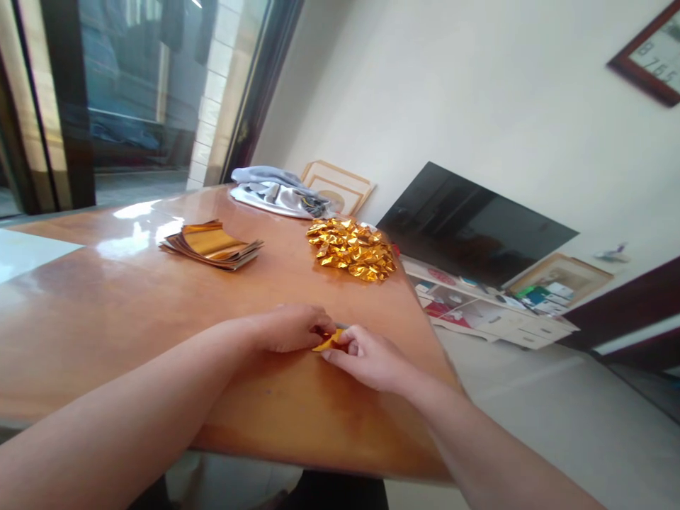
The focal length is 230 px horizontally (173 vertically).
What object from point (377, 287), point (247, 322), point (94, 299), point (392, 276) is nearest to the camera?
point (247, 322)

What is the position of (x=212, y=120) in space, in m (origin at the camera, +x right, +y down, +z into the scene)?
(-0.649, -0.900, 1.174)

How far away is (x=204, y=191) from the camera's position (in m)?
1.421

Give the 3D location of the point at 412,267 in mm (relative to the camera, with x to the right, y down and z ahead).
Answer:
(548, 130, 1714)

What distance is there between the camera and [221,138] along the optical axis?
1.206 metres

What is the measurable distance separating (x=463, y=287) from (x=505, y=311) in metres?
0.627

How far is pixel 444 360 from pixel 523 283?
2.149 metres

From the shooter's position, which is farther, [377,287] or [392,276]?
[392,276]

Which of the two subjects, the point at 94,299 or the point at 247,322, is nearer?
the point at 247,322

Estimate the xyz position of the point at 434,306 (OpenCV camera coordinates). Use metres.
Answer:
(0.874, 0.646, 2.091)

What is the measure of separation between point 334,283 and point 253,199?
22.97 inches

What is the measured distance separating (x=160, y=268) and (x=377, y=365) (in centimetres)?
39.3

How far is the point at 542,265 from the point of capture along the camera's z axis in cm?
199.4

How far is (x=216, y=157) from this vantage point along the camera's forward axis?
4.160ft

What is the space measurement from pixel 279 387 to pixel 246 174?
97.9 centimetres

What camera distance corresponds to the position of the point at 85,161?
57.5 cm

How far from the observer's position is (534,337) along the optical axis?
2.087 meters

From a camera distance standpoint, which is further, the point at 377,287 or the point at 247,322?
the point at 377,287

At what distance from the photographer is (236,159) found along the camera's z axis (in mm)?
1324

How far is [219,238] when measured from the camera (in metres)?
0.458

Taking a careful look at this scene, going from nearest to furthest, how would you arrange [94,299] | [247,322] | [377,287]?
[247,322] → [94,299] → [377,287]

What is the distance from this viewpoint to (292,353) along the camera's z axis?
0.322 meters

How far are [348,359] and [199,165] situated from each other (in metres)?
1.598
